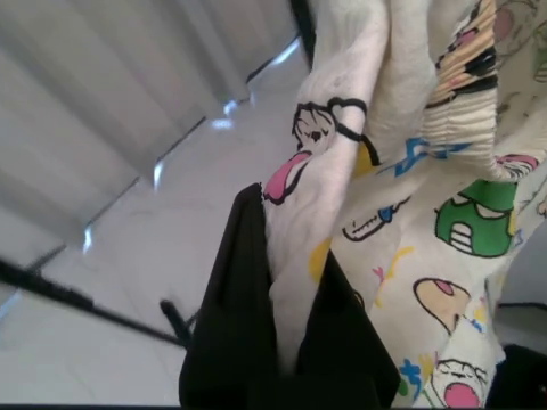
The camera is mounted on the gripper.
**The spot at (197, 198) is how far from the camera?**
141.8 cm

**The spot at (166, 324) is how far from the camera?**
118.5 cm

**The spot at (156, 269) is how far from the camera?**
131.3 cm

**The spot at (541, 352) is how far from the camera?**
65.5 cm

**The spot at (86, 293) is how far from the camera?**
136.0 cm

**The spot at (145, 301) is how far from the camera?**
125.8 cm

